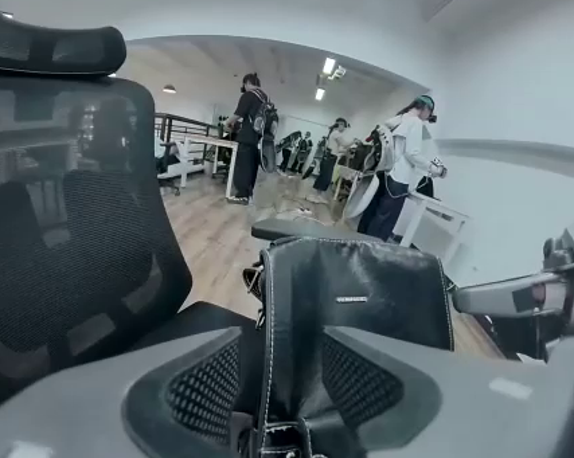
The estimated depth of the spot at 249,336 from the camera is 0.367 meters.
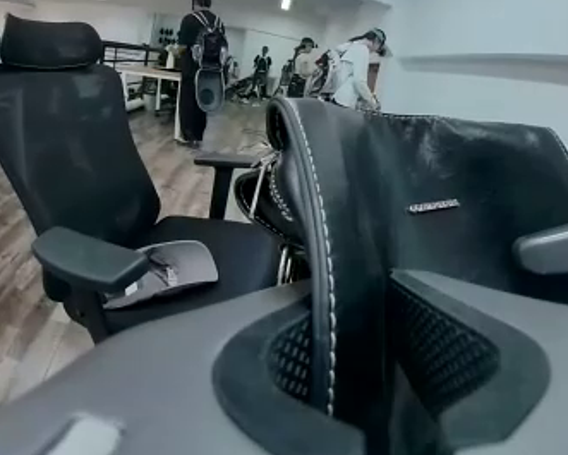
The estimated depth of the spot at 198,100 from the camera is 2.526 meters.
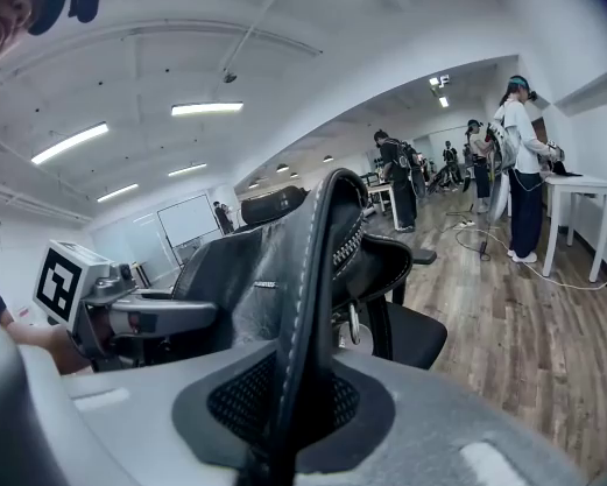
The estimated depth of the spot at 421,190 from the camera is 2.217 meters.
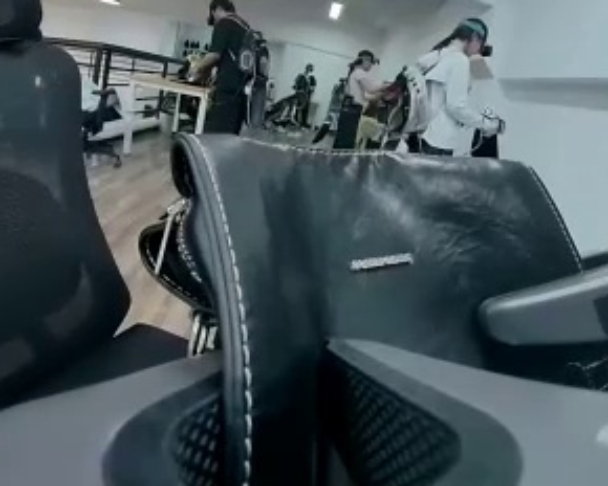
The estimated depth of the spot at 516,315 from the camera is 0.131 meters.
